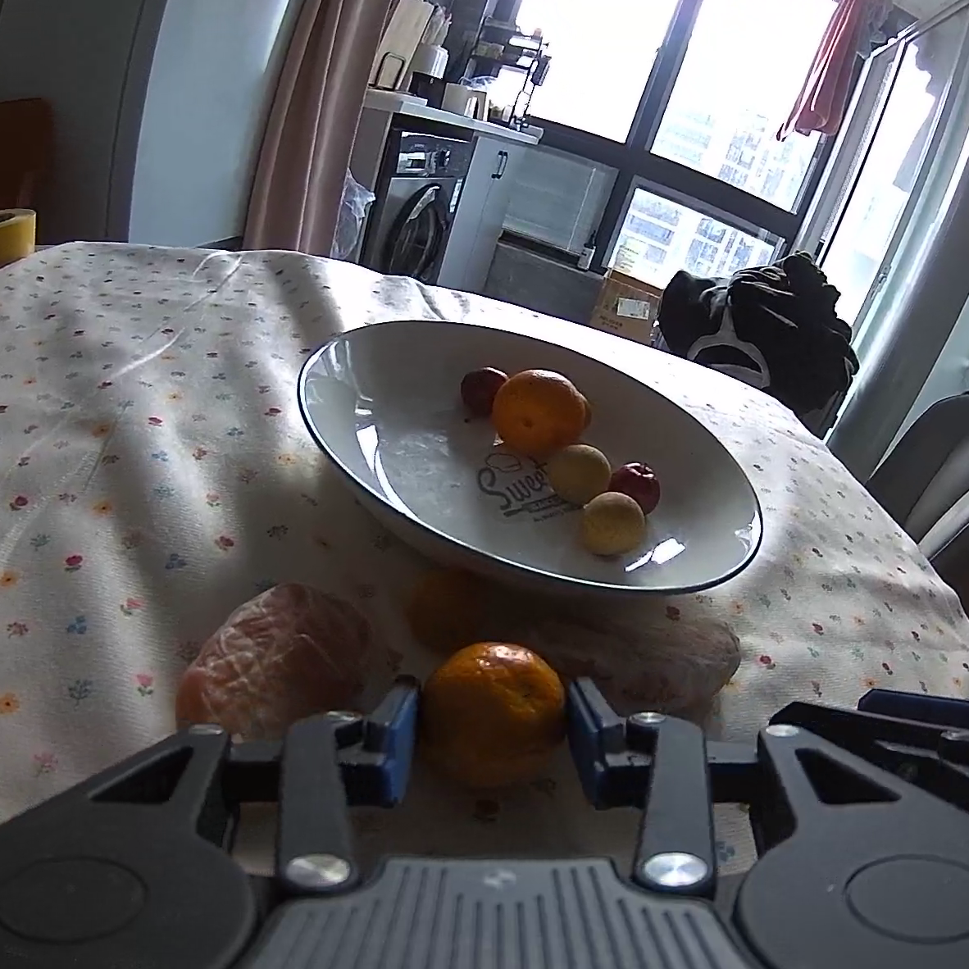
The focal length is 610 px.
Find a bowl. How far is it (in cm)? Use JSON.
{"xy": [382, 408], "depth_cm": 27.0}
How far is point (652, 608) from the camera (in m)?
0.240
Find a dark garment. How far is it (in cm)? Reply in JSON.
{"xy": [765, 327], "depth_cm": 108.8}
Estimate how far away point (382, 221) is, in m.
1.500
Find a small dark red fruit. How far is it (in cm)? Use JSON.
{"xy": [633, 479], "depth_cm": 26.8}
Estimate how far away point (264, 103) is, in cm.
85.7
